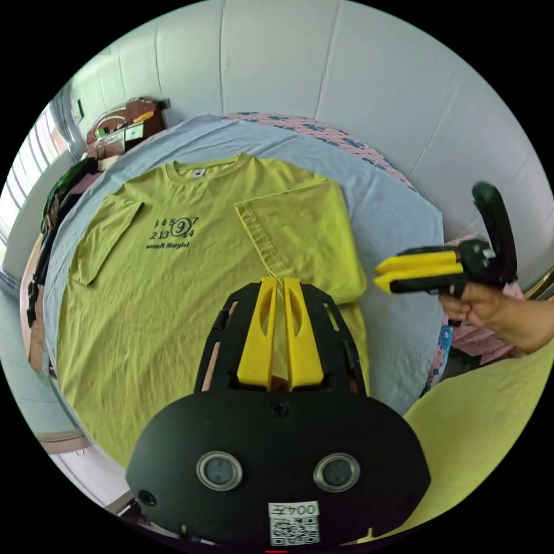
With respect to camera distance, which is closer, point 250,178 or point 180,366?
point 180,366

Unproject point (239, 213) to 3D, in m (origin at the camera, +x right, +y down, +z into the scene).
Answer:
(-0.092, -0.161, 0.357)

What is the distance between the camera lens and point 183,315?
0.858ft

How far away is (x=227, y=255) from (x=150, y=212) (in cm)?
29.9

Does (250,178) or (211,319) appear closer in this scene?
(211,319)

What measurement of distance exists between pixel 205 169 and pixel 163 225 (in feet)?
0.825

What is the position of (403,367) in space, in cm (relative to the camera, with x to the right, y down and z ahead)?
(26.7, 18.5, 25.9)

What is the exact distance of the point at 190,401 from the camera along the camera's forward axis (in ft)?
0.148

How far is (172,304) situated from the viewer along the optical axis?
267mm

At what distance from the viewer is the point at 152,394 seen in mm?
199

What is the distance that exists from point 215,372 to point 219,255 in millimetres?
283

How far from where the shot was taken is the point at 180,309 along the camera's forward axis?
26.6 cm

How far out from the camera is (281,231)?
34.5cm

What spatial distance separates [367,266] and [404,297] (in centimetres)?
12.2

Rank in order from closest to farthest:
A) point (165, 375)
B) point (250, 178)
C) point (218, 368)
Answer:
point (218, 368), point (165, 375), point (250, 178)

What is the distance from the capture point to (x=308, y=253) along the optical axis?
325 mm

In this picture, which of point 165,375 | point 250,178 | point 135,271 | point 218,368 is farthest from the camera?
point 250,178

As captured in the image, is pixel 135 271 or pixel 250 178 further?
pixel 250 178

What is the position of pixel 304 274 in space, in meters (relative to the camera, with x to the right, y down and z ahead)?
(0.049, -0.013, 0.303)

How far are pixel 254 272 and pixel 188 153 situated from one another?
0.623 m

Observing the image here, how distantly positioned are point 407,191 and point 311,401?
815 millimetres

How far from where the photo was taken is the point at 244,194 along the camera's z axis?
38.8 cm

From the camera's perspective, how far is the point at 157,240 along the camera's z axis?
318 mm
